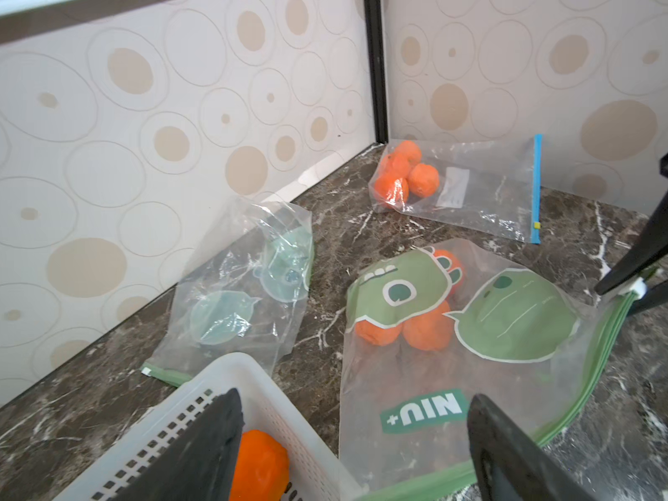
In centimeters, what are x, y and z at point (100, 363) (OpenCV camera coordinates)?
(-38.8, 17.6, 49.7)

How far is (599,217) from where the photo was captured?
473mm

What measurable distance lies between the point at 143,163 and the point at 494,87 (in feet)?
2.34

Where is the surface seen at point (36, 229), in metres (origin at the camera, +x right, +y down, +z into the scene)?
(-0.451, -0.030, 0.458)

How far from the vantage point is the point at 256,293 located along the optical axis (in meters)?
0.44

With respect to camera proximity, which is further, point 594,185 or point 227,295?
point 594,185

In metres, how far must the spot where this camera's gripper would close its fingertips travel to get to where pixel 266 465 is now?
0.25

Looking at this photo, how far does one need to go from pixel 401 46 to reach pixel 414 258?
56.6 centimetres

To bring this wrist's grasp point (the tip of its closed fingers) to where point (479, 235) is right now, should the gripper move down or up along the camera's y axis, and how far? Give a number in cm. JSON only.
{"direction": "up", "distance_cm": 7.6}

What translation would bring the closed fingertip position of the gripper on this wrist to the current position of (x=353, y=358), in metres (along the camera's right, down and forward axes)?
(0.020, 0.081, 0.270)

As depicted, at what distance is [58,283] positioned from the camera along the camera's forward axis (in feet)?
1.64

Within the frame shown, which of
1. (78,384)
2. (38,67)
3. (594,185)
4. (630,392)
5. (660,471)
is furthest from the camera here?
(594,185)

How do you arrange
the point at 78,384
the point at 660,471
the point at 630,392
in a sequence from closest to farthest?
the point at 660,471
the point at 630,392
the point at 78,384

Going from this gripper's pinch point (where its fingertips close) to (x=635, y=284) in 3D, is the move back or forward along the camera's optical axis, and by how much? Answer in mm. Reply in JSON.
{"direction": "forward", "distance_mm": 76}

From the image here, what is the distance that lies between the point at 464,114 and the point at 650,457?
647 mm

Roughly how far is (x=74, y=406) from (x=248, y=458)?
352 mm

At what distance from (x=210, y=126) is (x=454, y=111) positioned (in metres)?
0.56

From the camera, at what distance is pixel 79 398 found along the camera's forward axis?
459 millimetres

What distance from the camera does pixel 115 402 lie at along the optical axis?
441mm

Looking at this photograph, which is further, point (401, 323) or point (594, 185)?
point (594, 185)

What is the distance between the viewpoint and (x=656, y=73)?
41.0cm

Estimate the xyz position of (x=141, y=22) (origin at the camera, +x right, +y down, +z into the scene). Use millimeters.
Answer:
(-290, -324, 443)

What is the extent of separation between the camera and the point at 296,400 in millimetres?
383

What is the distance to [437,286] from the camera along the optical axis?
0.37 meters

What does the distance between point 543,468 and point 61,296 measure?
2.223ft

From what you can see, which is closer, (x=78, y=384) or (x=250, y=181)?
(x=78, y=384)

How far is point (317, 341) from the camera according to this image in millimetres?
436
